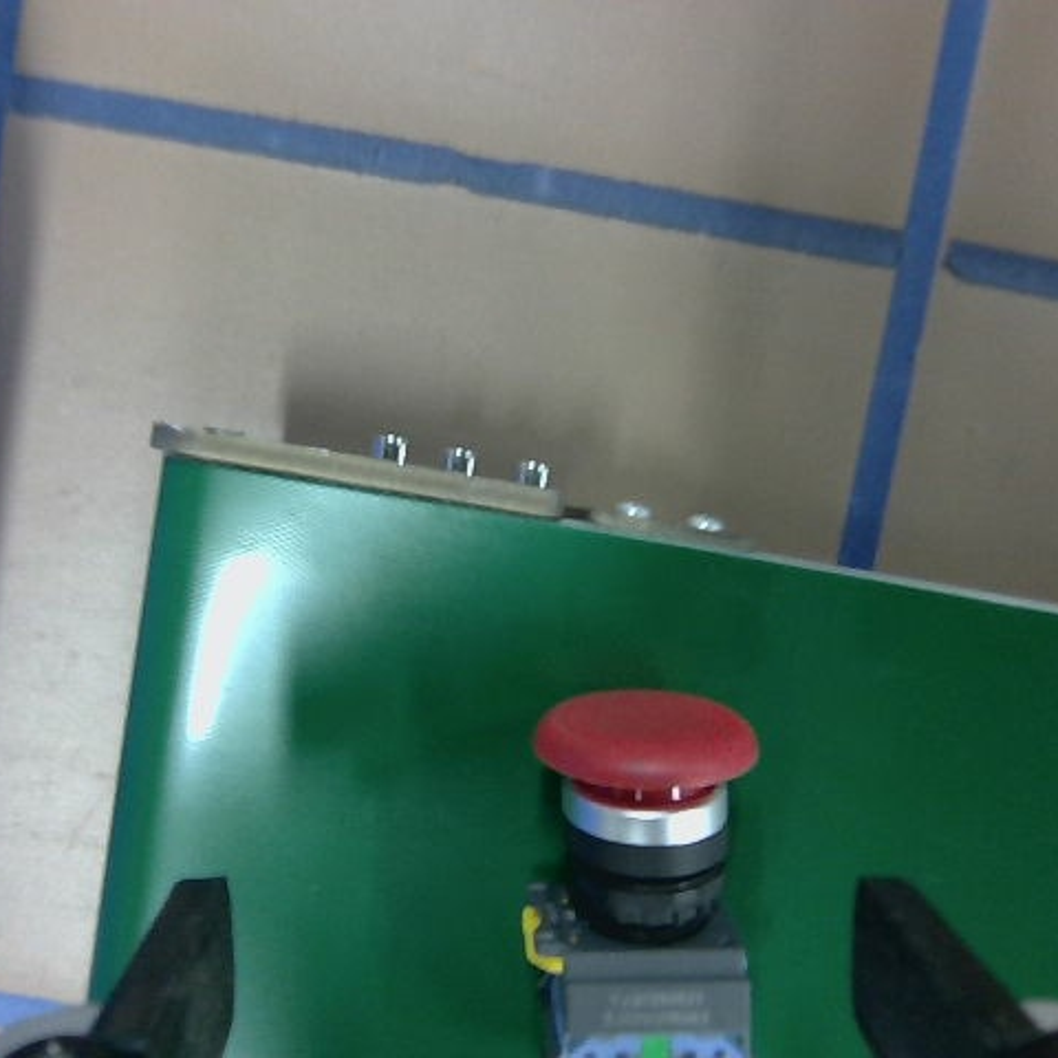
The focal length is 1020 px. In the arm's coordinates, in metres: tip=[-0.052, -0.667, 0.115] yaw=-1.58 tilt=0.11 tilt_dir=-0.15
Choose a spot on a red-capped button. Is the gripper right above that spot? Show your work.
Red-capped button: pixel (644, 761)
Spot straight below the gripper: (533, 817)
Gap right in the image ≈ 0.020 m
Gap up in the image ≈ 0.014 m
Image right, in the arm's axes = (cos(yaw), sin(yaw)) = (cos(-1.58), sin(-1.58)) = (-0.009, -1.000)
Image up, in the arm's axes = (-sin(yaw), cos(yaw)) = (1.000, -0.009)
Move = gap right · image right + gap up · image up = 0.020 · (-0.009, -1.000) + 0.014 · (1.000, -0.009) = (0.014, -0.020) m
New position = tip + move = (-0.052, -0.667) + (0.014, -0.020) = (-0.038, -0.687) m
Distance to move = √(0.014² + (-0.020)²) = 0.024 m
Lined up (within 0.02 m)? 0.024 ≥ 0.02, so no
